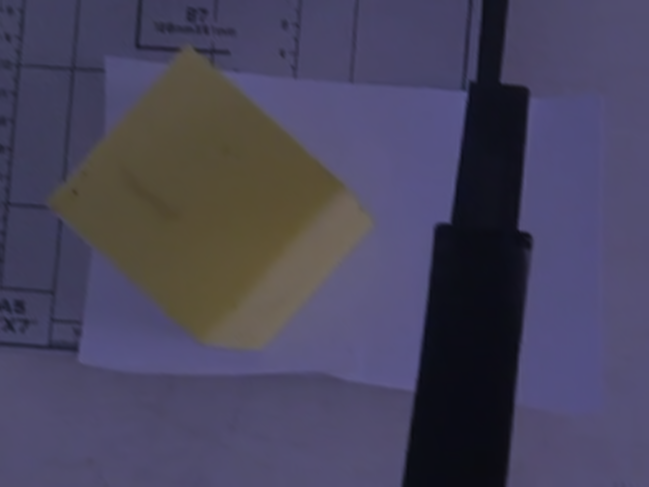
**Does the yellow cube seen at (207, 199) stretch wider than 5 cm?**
yes

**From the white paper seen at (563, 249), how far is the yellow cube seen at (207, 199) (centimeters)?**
roughly 11.9 cm

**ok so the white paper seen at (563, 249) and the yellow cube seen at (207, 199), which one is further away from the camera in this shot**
the white paper

